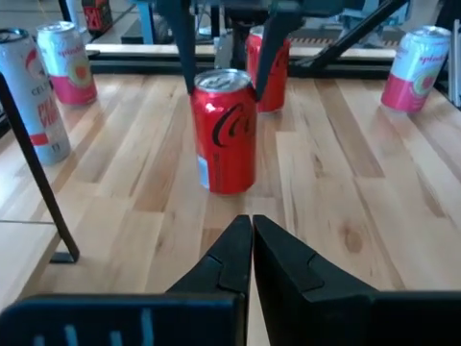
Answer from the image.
Query: Would you mind estimating how wide the red cola can is in millimetres?
Result: 58 millimeters.
Query: i need the depth for the red cola can
I need it in millimetres.
Result: 291 millimeters.
Query: Along whichever side is longest, how long is the red cola can in millimetres?
Result: 127 millimeters.
